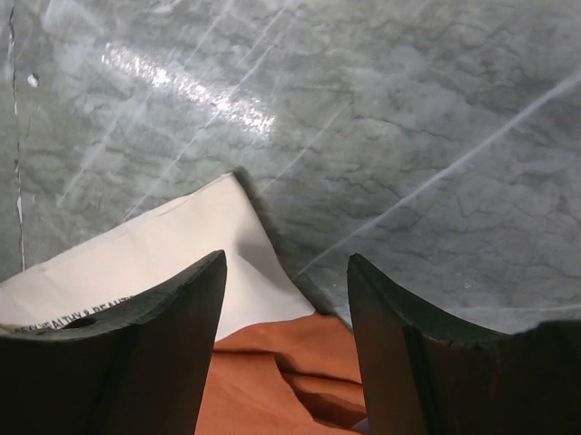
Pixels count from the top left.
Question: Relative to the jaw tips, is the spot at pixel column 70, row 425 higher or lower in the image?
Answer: Lower.

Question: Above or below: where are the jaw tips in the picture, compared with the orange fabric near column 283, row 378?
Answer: Above.

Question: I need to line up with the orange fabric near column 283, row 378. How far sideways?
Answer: Left by 0.2 centimetres.

